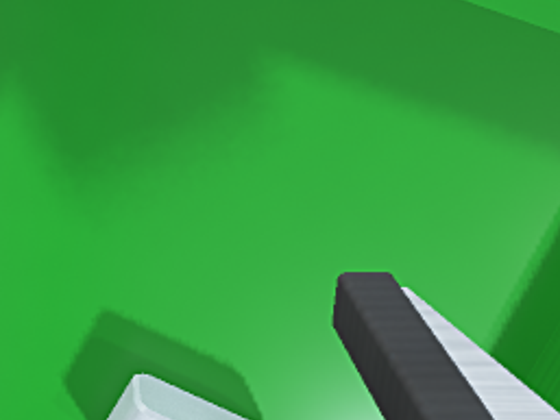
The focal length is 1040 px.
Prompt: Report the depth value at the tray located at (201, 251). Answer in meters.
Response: 0.284

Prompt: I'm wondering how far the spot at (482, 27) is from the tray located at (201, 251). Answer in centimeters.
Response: 9.0

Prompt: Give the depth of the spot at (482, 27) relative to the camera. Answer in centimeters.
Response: 27.1

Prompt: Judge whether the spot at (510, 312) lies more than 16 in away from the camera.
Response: no

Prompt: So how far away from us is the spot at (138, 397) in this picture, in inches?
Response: 11.2

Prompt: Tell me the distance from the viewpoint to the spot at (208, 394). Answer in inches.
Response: 11.9

